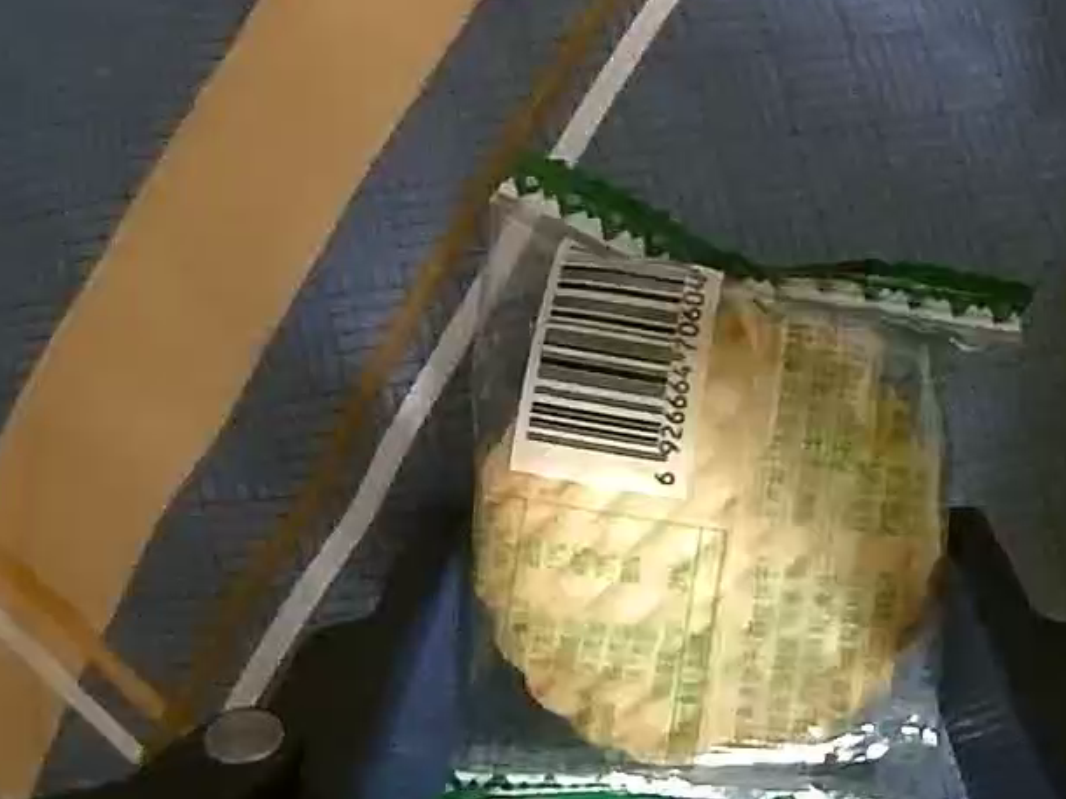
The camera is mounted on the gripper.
The estimated width of the barcode near (614,371) is 18 millimeters.
The barcode near (614,371) has a depth from the camera of 109 millimeters.
